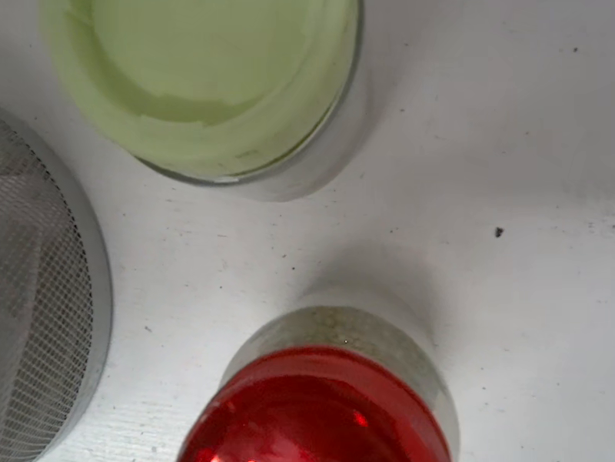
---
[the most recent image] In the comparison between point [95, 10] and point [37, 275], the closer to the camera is point [95, 10].
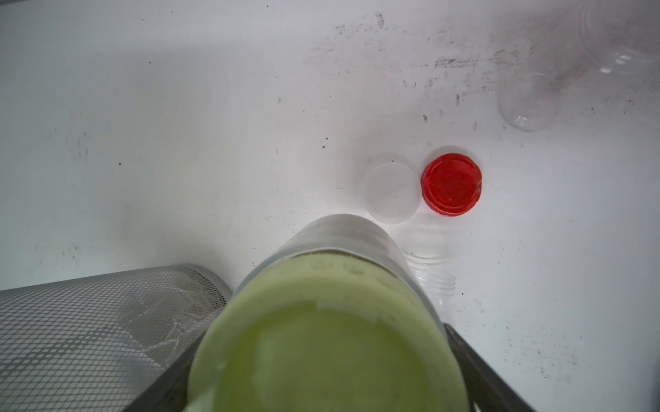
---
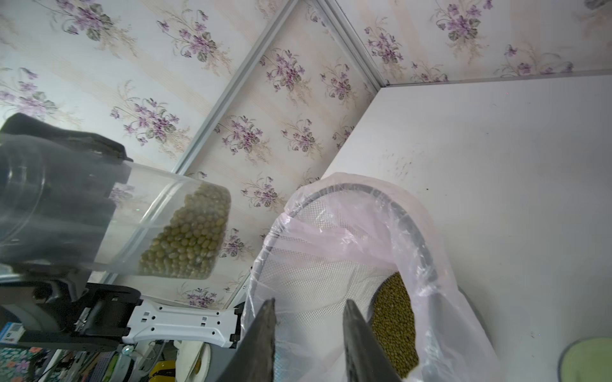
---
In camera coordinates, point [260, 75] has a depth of 25.0 inches.
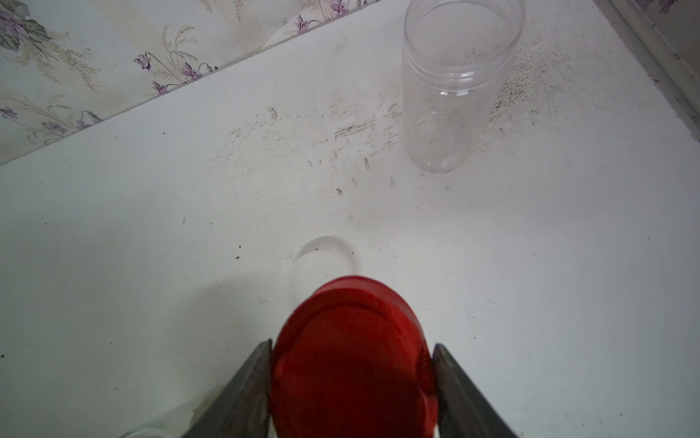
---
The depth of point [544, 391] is 7.1 inches.
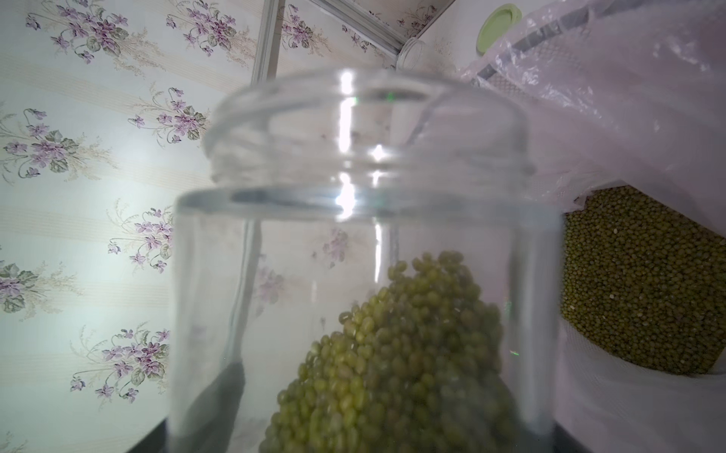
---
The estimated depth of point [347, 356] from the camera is 3.4 inches.
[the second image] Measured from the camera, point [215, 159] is 12.7 inches away.
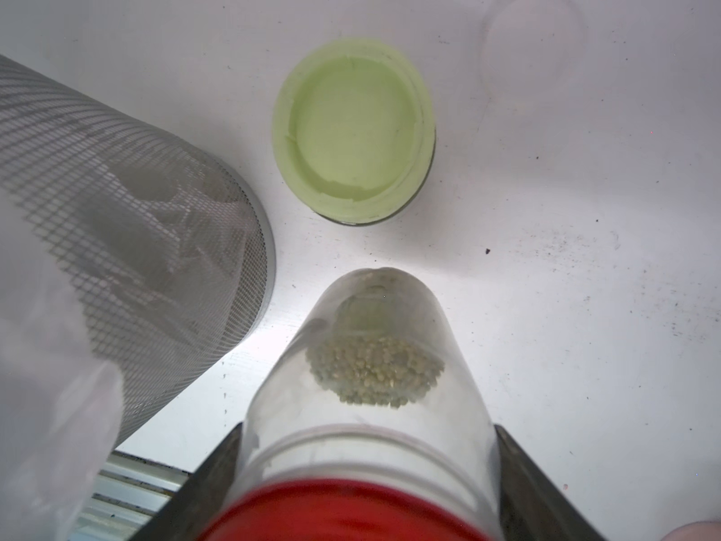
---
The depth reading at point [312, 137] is 6.1 inches.
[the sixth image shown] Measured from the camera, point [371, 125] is 5.8 inches away.
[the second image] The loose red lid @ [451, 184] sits 10.0 inches from the camera.
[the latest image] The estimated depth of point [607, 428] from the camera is 9.8 inches.
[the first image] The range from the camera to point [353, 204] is 9.3 inches.
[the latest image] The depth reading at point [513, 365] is 10.1 inches.
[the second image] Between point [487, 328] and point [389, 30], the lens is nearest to point [487, 328].
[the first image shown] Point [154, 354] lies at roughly 9.8 inches from the camera.
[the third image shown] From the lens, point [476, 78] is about 21.4 inches away.
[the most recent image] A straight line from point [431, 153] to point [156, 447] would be 14.7 inches long.
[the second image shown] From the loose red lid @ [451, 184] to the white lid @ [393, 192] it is 2.4 inches.
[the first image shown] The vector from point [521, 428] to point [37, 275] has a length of 8.4 inches.
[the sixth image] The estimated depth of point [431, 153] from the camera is 5.7 inches.
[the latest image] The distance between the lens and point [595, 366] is 9.7 inches.
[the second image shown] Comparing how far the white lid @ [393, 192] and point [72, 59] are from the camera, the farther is point [72, 59].
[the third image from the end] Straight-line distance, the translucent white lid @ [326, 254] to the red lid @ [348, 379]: 6.2 inches.
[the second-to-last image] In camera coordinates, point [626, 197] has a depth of 10.9 inches.
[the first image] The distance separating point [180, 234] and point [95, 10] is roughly 4.7 inches.
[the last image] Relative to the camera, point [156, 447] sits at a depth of 12.6 inches.
